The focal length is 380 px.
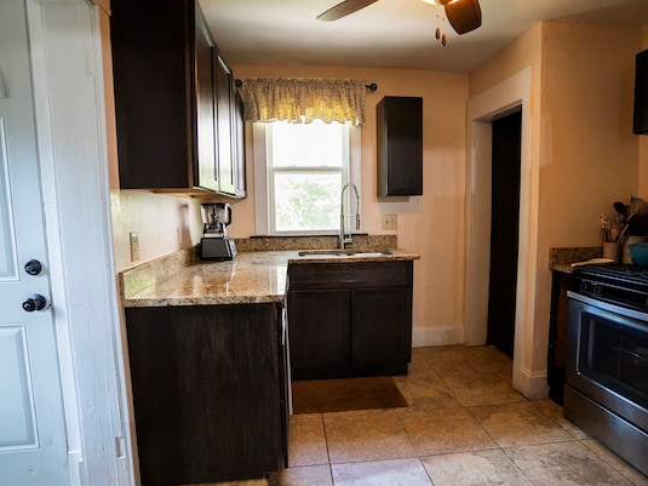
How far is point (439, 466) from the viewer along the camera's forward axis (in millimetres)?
1839

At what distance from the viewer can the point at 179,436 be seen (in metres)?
1.66

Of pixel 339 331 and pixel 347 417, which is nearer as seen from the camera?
pixel 347 417

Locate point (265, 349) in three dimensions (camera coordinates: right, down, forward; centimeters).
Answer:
(-24, 46, 165)

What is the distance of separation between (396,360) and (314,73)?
238cm

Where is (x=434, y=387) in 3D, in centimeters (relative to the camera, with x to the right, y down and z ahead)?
(78, 102, 266)

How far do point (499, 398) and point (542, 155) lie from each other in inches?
62.9

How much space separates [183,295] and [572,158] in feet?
7.84

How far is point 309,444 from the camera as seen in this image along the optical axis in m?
2.08

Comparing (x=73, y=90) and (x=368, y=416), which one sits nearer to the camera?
(x=73, y=90)

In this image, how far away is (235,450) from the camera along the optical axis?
1.68m

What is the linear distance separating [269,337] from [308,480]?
0.75 meters

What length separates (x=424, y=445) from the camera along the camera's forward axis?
6.59 feet

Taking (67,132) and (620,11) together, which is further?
(620,11)

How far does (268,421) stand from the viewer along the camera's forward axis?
1674mm

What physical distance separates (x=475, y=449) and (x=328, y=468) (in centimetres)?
78

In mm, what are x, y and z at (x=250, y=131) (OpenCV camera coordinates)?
(-599, -912, 3208)

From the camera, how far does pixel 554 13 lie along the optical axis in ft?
7.26

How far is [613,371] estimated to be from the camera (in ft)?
6.10

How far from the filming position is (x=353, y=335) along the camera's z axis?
2.80m

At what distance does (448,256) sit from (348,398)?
5.19ft

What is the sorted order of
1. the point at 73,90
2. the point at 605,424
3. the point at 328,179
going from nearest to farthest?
the point at 73,90, the point at 605,424, the point at 328,179

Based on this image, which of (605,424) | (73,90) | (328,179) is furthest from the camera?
(328,179)
